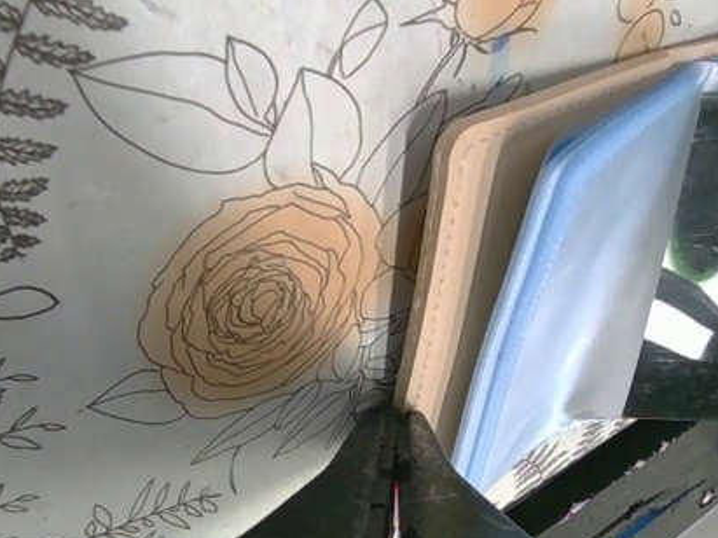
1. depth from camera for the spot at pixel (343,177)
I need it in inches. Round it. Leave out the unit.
4
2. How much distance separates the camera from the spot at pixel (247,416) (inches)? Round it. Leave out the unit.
5
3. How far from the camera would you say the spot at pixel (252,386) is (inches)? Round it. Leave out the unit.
5
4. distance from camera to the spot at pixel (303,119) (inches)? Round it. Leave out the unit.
4
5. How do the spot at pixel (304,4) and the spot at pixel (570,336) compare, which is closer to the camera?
spot at pixel (304,4)
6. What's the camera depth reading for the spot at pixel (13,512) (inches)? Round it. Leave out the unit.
4
